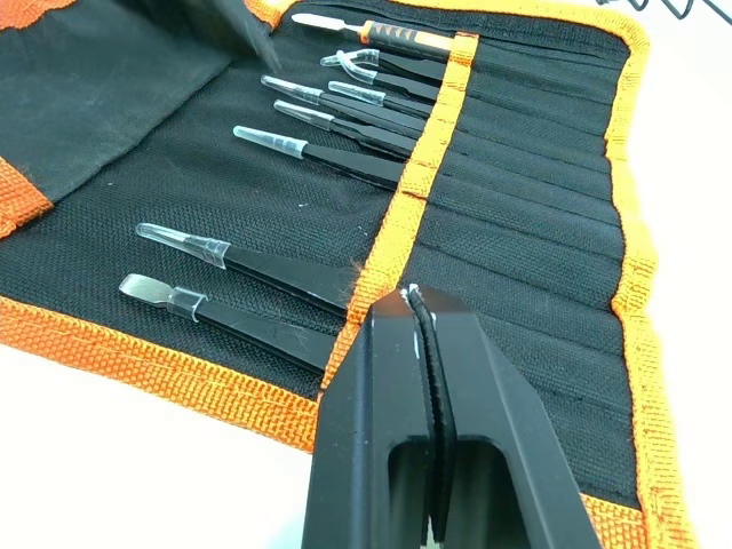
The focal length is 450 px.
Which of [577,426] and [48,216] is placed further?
[48,216]

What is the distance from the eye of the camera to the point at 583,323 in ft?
0.380

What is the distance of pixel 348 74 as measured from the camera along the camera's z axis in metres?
0.190

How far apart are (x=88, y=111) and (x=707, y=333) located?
0.196m

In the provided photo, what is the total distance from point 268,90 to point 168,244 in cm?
8.2

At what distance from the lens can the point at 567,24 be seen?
20.1 centimetres

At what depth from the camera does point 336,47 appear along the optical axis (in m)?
0.203

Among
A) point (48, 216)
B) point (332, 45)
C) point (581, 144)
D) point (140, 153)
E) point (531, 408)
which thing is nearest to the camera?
point (531, 408)

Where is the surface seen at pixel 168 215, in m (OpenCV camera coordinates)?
(-0.056, -0.016, 0.128)

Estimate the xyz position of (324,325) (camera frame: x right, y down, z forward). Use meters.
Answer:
(-0.010, 0.013, 0.112)

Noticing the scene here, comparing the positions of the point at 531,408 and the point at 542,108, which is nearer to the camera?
the point at 531,408

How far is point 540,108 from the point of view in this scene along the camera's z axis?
0.591 feet

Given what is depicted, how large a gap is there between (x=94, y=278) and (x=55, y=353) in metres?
0.021

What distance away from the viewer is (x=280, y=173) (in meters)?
0.145

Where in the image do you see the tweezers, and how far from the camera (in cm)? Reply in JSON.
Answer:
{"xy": [333, 154], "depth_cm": 15.0}

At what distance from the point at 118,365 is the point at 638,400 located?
120 mm

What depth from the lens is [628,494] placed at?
0.088 meters

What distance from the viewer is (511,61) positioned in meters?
0.195
